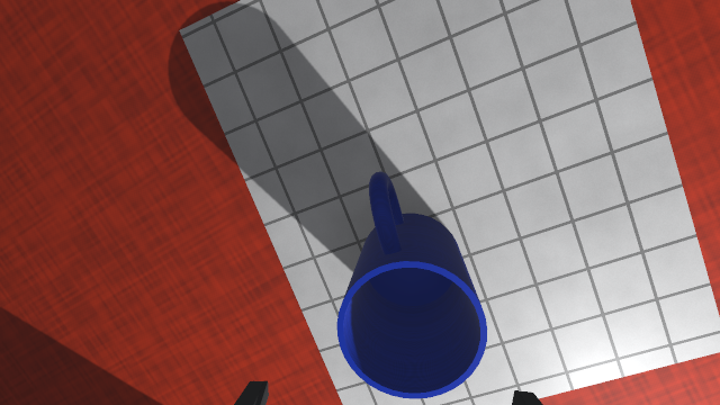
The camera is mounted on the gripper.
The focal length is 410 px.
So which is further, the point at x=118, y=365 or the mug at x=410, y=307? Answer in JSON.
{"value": "point at x=118, y=365"}
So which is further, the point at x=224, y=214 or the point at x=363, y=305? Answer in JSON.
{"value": "point at x=224, y=214"}
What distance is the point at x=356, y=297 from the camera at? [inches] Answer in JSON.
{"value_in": 9.3}
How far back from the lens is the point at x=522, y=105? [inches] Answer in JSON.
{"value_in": 10.1}
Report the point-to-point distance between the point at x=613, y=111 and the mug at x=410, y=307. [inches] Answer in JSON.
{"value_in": 7.1}
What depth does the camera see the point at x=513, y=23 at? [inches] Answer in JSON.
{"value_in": 9.8}
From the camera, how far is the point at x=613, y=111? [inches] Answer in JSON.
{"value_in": 9.9}
